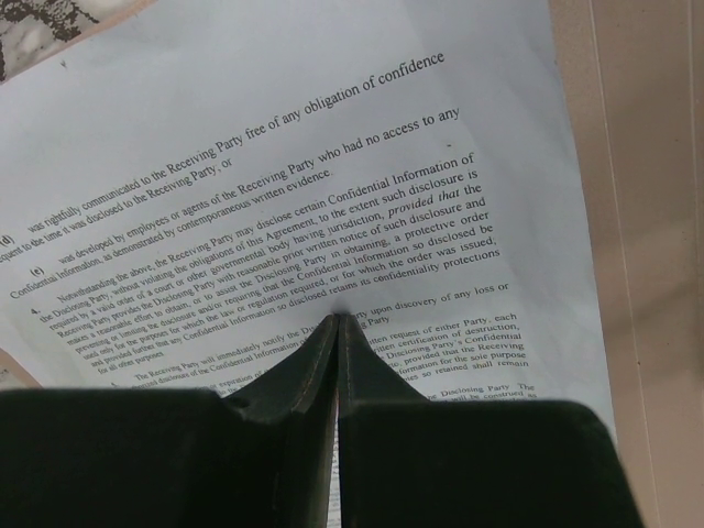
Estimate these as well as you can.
**Give me the depth of the spot at pixel (440, 80). [centimeters] Format: JSON**
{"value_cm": 10.9}

**Which of the two, the spot at pixel (444, 249) or the spot at pixel (414, 356), is further from the camera? Format: JSON**
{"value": "spot at pixel (414, 356)"}

**what depth is the spot at pixel (454, 215) at
[centimeters] Format: JSON**
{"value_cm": 12.8}

**From the camera's point of view, is the spot at pixel (596, 110) more than 20 centimeters away? Format: JSON**
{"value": false}

**depth check: the spot at pixel (6, 274) vs the spot at pixel (618, 186), which is farther
Format: JSON**
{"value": "spot at pixel (6, 274)"}

**Give an estimate of the distance between the spot at pixel (440, 80) and the spot at pixel (454, 215). [centimeters] Format: JSON**
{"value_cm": 3.8}

**The spot at pixel (596, 110) from the spot at pixel (444, 249), distance (centimeters)? Format: JSON**
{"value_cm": 5.5}

